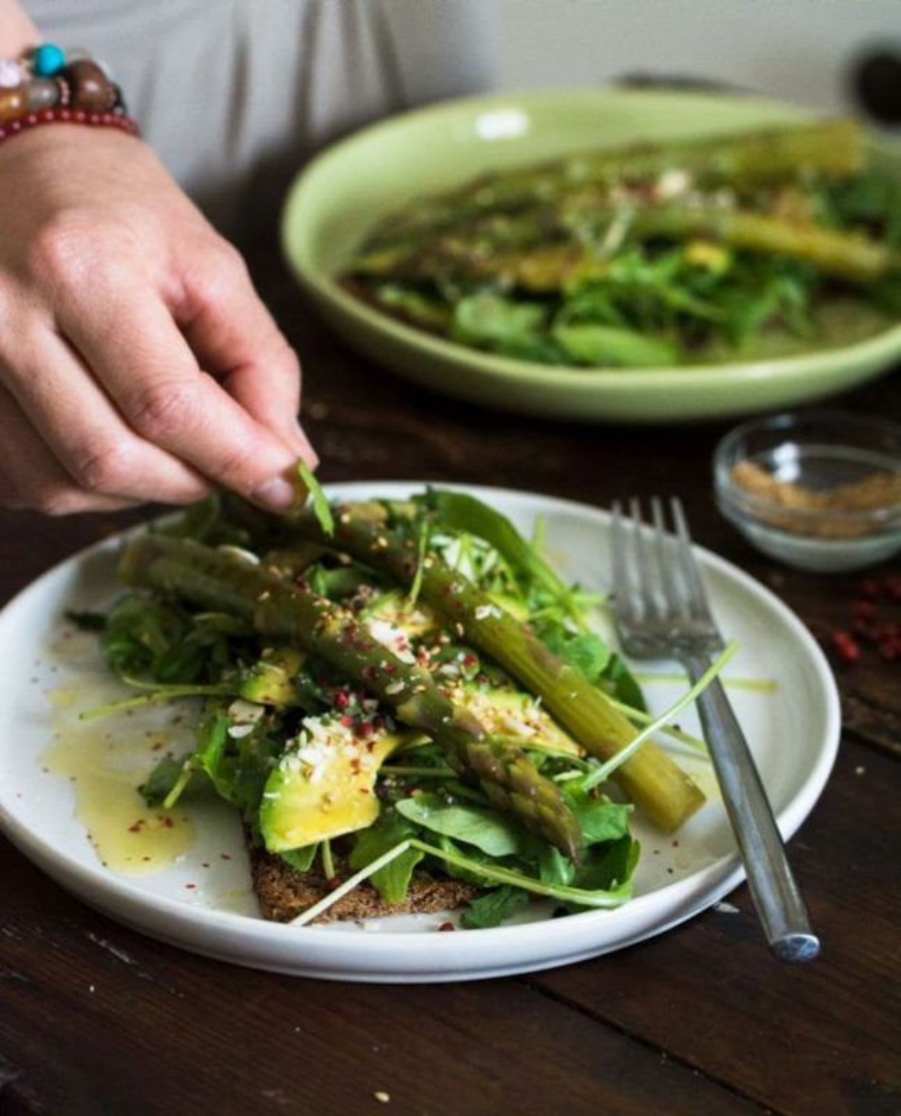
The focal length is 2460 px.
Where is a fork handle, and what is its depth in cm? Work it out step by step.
Pixel: (753, 826)
Edge pixels: (695, 656), (801, 960)
Span in pixels = sqrt((801 - 695)**2 + (960 - 656)**2) = 322 px
Actual span ~ 9.1 cm
Depth = focal length * actual span / span in pixels = 2460 * 9.1 / 322 = 69.5 cm
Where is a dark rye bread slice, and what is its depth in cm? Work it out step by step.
Pixel: (356, 904)
Edge pixels: (255, 887), (467, 901)
Span in pixels = sqrt((467 - 255)**2 + (901 - 887)**2) = 212 px
Actual span ~ 6.0 cm
Depth = focal length * actual span / span in pixels = 2460 * 6.0 / 212 = 69.6 cm
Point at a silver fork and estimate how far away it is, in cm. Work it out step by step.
Pixel: (696, 641)
Edge pixels: (629, 507), (805, 959)
Span in pixels = sqrt((805 - 629)**2 + (959 - 507)**2) = 485 px
Actual span ~ 15.9 cm
Depth = focal length * actual span / span in pixels = 2460 * 15.9 / 485 = 80.6 cm
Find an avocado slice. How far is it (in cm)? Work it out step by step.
Pixel: (325, 784)
Edge pixels: (265, 843), (382, 728)
Span in pixels = sqrt((382 - 265)**2 + (843 - 728)**2) = 164 px
Actual span ~ 4.6 cm
Depth = focal length * actual span / span in pixels = 2460 * 4.6 / 164 = 69.0 cm
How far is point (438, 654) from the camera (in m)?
0.75
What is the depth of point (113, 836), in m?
0.71
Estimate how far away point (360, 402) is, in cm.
102.5
